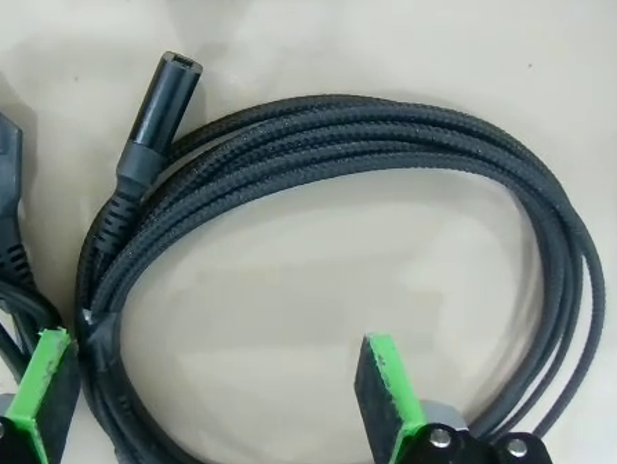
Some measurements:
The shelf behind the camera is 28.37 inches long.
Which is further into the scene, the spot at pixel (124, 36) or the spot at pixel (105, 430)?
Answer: the spot at pixel (105, 430)
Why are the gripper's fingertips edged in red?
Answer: They're edged in green, not red.
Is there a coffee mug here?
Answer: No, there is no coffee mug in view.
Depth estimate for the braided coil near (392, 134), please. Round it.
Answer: 12 cm
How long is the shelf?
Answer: 28.37 inches
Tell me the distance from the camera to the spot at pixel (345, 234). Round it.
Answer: 15 cm
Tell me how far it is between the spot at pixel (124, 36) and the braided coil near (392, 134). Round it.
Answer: 7 cm
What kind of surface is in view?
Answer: A plain, off-white surface
